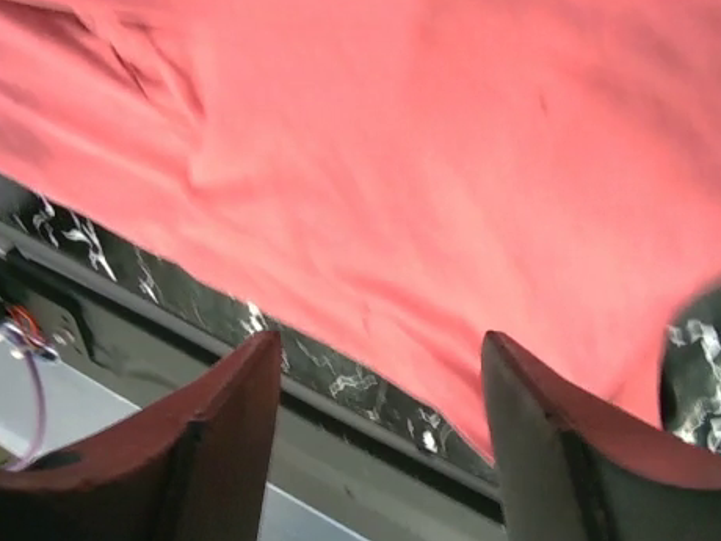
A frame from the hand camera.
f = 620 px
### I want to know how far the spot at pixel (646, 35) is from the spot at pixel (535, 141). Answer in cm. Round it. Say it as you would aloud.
four centimetres

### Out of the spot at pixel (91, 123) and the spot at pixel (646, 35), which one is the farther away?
the spot at pixel (91, 123)

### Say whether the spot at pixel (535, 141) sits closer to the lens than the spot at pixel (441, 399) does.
yes

